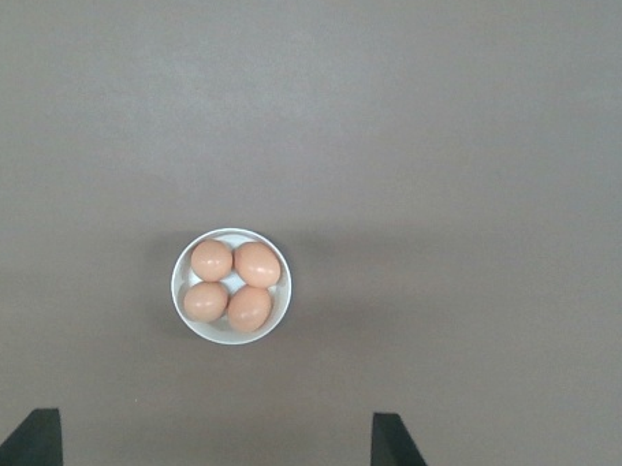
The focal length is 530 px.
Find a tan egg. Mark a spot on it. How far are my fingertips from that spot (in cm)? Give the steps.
Where the fingertips would meet: pixel (221, 425), depth ≈ 16.4 cm
Tan egg: pixel (250, 302), depth ≈ 53.0 cm
Ahead = object depth - fingertip depth = 53.0 - 16.4 = 36.6 cm
Right of the fingertips ≈ 0.5 cm
Down from the fingertips ≈ 1.0 cm
Total distance = sqrt(ahead^2 + right^2 + down^2) = sqrt(36.6^2 + 0.5^2 + 1.0^2) = 36.6 cm
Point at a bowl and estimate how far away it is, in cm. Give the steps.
Pixel: (218, 332)
Opposite edges: (171, 286), (290, 286)
Apparent size = 290 - 171 = 119 px
Real size ≈ 12.0 cm
Distance from the camera = focal length * real size / apparent size = 530 * 12.0 / 119 = 53.4 cm
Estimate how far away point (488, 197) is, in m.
0.561
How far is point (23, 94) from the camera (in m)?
0.542
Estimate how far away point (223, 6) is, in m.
0.530
